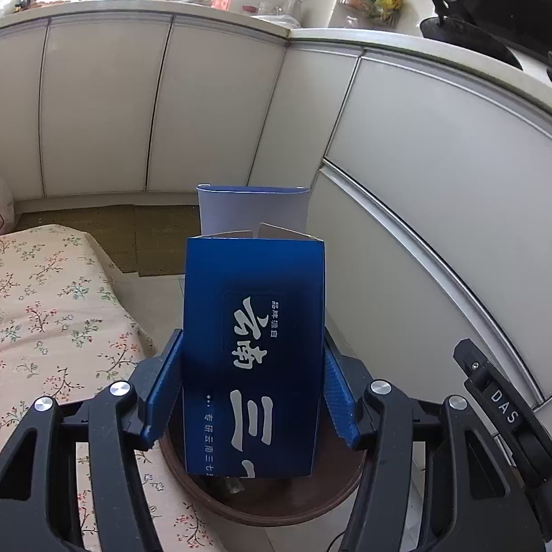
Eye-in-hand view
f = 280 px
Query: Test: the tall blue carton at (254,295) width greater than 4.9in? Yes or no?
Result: No.
